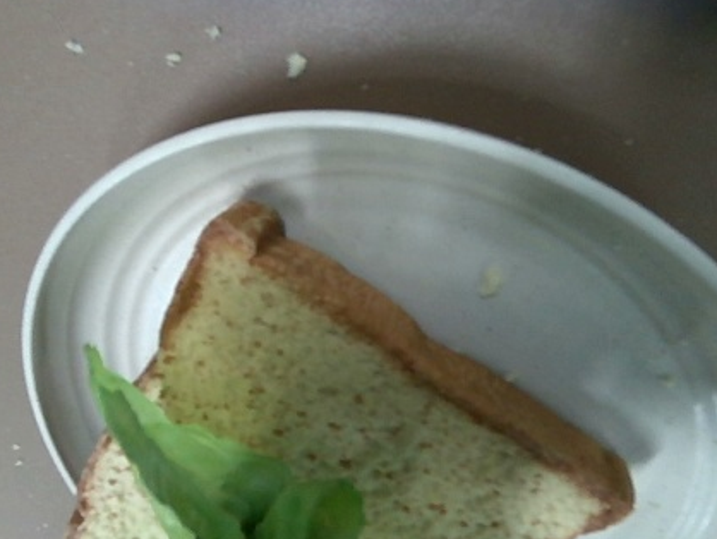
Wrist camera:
(1) Where in the image do you see the crinkled green lettuce leaf, and how far from the camera (in metres)?
Solution: x=225, y=493, 0.13 m
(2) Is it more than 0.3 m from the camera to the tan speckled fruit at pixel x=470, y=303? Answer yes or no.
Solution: This photo doesn't show any tan speckled fruit.
(3) Tell me if pixel x=412, y=503 is beyond 0.3 m from the camera. Answer yes or no.
Solution: No.
